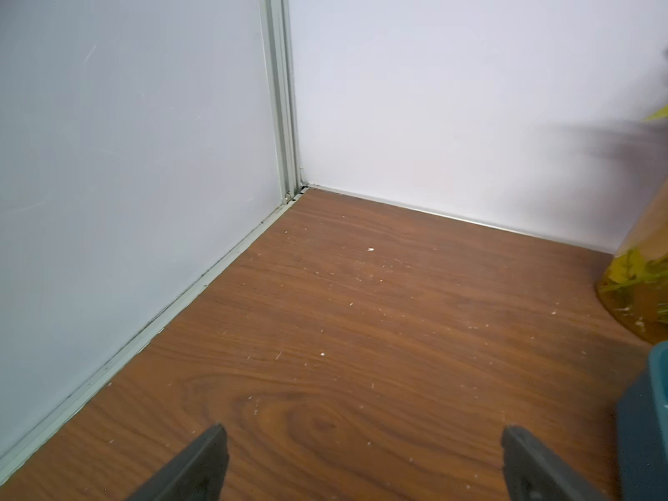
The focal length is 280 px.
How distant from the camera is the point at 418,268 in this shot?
1.201 ft

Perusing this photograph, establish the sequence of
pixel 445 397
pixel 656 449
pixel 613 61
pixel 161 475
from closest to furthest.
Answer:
pixel 161 475 < pixel 656 449 < pixel 445 397 < pixel 613 61

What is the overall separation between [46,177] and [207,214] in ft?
0.54

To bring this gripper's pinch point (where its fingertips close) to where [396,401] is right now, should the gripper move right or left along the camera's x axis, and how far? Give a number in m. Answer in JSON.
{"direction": "right", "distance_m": 0.045}

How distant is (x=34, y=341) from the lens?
0.25 meters

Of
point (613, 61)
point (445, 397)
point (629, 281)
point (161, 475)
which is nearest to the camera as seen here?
point (161, 475)

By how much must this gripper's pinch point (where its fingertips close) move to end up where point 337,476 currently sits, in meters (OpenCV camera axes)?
(-0.006, 0.093, 0.099)

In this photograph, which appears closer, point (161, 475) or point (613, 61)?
point (161, 475)

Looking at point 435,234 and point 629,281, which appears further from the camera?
point 435,234

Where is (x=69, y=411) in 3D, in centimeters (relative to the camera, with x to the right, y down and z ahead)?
(-20.9, 12.0, 23.6)

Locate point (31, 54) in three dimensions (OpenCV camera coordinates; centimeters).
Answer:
(-21.3, -13.0, 23.3)

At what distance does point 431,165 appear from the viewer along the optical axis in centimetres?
47.7

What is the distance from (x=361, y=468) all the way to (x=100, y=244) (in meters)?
0.30

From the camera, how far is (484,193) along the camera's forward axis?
0.46m

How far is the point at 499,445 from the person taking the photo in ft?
0.66

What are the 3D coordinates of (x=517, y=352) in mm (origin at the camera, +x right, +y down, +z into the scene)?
(188, 98, 264)

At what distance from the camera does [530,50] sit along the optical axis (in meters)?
0.36

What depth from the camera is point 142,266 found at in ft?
1.08

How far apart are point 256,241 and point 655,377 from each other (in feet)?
1.39

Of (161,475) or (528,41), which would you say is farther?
(528,41)

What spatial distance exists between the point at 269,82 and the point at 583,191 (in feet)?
1.66

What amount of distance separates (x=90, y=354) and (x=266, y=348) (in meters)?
0.17

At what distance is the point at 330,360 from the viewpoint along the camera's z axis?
26.1 cm

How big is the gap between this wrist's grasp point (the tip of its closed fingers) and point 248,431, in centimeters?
16.3

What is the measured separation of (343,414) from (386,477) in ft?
0.17

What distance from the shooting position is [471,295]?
1.071 ft

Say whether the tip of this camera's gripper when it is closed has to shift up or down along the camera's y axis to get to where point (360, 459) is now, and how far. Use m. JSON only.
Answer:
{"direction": "down", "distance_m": 0.088}
